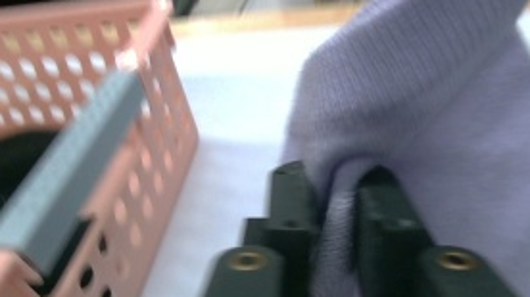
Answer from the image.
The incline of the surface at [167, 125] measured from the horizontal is 84 deg.
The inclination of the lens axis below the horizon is 41 deg.
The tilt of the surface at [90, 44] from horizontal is 85 deg.
